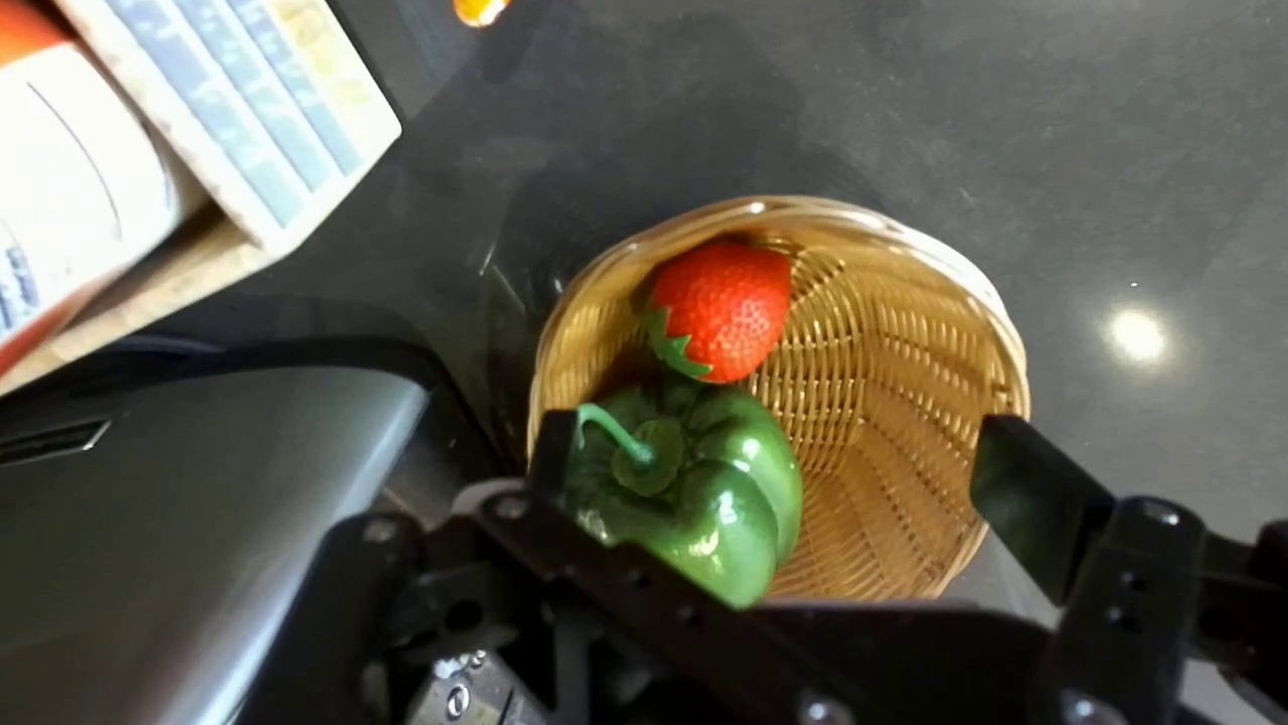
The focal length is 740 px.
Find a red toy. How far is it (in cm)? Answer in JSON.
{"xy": [731, 308], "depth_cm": 22.2}
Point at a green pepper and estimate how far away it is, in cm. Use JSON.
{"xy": [718, 492], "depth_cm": 22.3}
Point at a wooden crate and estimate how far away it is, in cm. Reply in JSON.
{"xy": [253, 91], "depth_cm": 18.4}
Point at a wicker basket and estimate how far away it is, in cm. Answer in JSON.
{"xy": [897, 474], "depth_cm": 28.2}
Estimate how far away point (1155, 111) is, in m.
0.217
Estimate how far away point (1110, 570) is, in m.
0.094
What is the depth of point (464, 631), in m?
0.114
